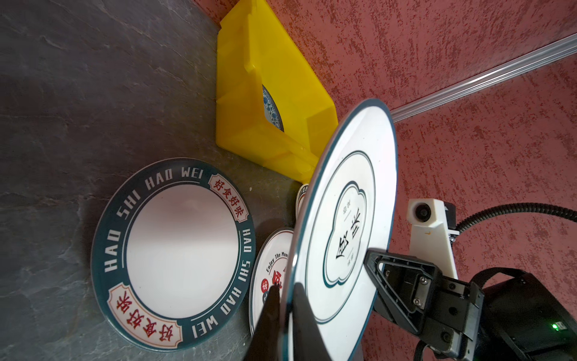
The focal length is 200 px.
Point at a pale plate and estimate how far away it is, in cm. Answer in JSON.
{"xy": [345, 216], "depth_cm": 14.4}
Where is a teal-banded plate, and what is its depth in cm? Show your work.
Location: (173, 246)
Edge pixels: (94, 238), (251, 270)
Size in pixels = sqrt((251 - 94)^2 + (270 - 238)^2) = 160 px
True size: about 17.5 cm
Depth = focal length * true size / size in pixels = 200 * 17.5 / 160 = 21.9 cm
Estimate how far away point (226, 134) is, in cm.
29.1
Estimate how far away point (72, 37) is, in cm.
18.9
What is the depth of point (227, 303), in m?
0.24
